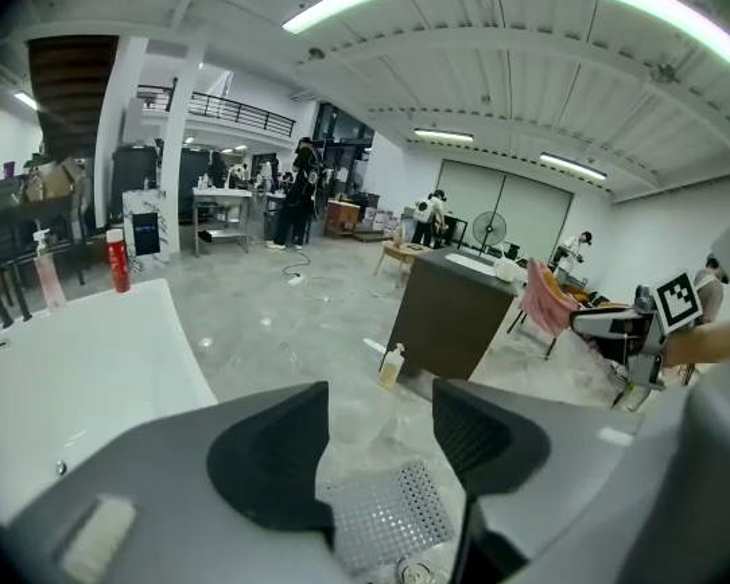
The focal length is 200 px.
Point (292, 245) is at a depth of 3.16 m.
The range from the camera to point (368, 264) is 3.15 m.
In terms of distance to the camera, between point (230, 194) and point (327, 369) the larger belongs to point (230, 194).
Point (292, 245) and point (210, 256) are 1.25 m apart.
The distance from point (368, 264) to point (513, 131) is 3.34 m.
From where the picture was taken, point (463, 237) is about 4.68 m away.
